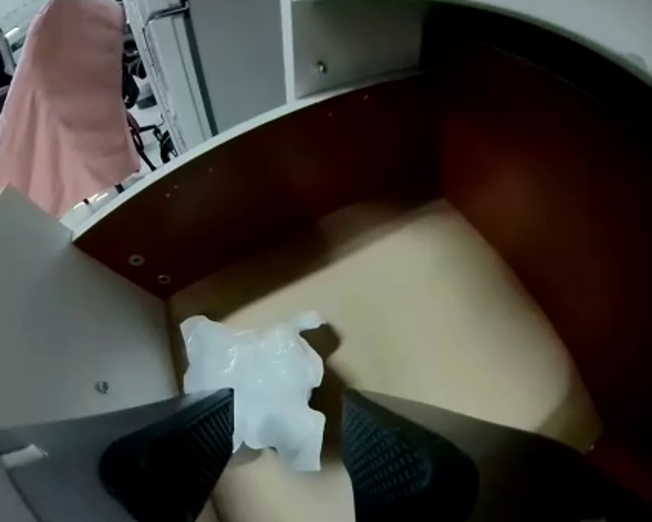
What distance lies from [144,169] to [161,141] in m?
0.28

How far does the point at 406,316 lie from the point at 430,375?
0.142 ft

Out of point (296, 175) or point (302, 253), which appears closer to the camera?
point (296, 175)

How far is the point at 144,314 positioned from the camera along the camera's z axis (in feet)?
0.47

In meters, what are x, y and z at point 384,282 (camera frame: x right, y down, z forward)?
(0.044, 0.016, 0.173)

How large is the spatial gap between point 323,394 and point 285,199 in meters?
0.14

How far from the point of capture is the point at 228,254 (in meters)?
0.18

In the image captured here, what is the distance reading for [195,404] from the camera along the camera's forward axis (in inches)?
2.42

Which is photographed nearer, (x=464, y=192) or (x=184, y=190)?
(x=184, y=190)

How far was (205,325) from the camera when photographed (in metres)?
0.14

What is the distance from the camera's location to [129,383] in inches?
3.93

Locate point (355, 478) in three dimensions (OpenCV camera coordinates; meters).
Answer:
(0.016, 0.089, 0.074)

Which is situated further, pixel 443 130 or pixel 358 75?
pixel 443 130

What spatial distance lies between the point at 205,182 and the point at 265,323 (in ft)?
0.35

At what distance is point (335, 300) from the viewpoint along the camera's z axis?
168 mm

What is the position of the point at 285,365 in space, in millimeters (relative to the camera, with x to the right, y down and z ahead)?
(-20, 54, 111)

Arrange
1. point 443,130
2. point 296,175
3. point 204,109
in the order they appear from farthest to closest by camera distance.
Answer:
point 204,109
point 443,130
point 296,175

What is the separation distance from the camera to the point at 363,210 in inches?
8.09

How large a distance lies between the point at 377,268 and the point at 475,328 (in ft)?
0.27

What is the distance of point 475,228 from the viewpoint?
0.19 metres

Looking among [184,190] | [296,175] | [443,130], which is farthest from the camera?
[443,130]

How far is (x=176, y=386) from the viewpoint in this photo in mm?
140

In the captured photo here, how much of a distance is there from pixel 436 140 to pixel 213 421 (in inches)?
9.82
